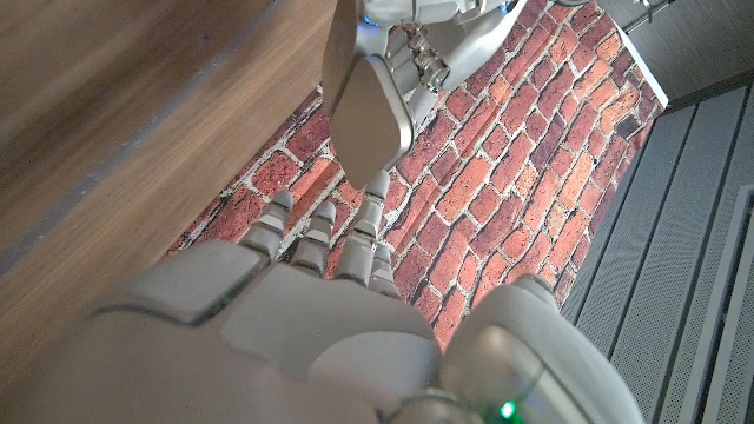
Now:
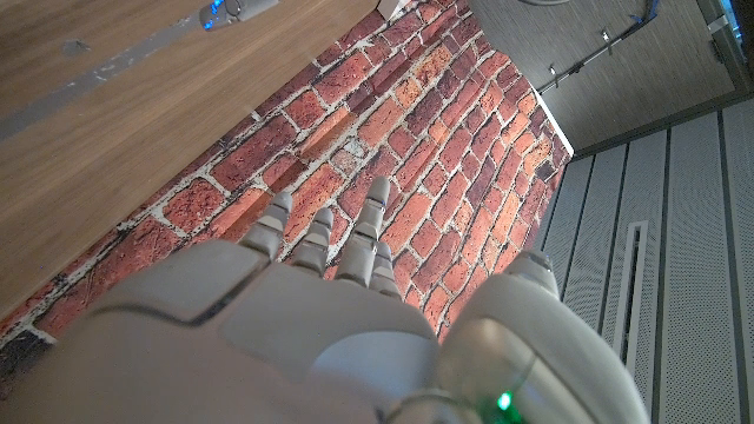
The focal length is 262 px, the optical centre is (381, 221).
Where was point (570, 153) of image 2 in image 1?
[663, 104]
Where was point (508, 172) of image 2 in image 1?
[581, 130]
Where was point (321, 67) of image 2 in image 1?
hidden
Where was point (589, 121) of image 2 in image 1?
[693, 61]
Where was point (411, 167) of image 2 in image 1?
[470, 131]
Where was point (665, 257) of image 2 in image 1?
out of view
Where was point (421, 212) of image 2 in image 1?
[480, 177]
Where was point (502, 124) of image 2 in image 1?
[576, 75]
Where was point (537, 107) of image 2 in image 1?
[622, 51]
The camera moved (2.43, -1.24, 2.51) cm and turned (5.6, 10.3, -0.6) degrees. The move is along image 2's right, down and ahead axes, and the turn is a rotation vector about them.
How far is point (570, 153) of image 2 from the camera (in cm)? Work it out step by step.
Match in image 1: (663, 104)
Lens distortion: small, but non-square pixels can throw off triangulation
Estimated depth ≈ 108.8 cm
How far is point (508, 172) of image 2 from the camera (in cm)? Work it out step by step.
Match in image 1: (581, 130)
Lens distortion: small
Corrected for the turn = (581, 130) rotated by (-5.6, -10.3, 0.6) degrees = (512, 167)
Parallax in y = 167 − 172 = -5 px, too small to triangulate
Estimated depth ≈ 89.3 cm
